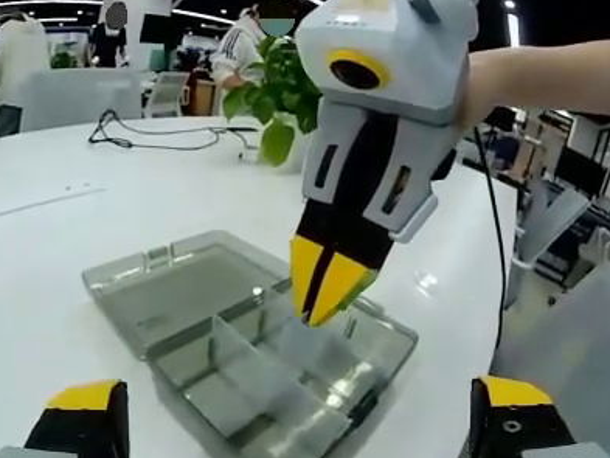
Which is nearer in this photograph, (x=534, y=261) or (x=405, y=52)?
(x=405, y=52)

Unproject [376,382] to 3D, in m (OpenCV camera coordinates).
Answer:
(0.045, 0.096, 0.186)

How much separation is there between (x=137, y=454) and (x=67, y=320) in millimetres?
137

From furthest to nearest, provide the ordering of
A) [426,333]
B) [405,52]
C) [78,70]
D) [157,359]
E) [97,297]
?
1. [78,70]
2. [426,333]
3. [97,297]
4. [157,359]
5. [405,52]

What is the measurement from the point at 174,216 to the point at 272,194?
19.5 cm

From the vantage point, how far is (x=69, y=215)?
361 mm

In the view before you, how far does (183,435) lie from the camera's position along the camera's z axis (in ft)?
0.54

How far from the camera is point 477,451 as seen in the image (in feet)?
0.23

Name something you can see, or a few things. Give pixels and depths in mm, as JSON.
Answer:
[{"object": "box", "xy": [256, 447], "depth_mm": 171}]

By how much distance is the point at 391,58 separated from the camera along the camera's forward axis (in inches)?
4.33

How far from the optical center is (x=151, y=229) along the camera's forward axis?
0.38 m

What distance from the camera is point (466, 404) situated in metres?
0.23

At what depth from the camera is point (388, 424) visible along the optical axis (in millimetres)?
205

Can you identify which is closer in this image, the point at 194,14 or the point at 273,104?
the point at 273,104

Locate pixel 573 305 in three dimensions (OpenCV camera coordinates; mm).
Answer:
(265, 71, 235)

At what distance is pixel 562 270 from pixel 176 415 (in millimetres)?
3099

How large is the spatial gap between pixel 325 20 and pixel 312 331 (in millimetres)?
242

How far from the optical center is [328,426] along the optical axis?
152mm
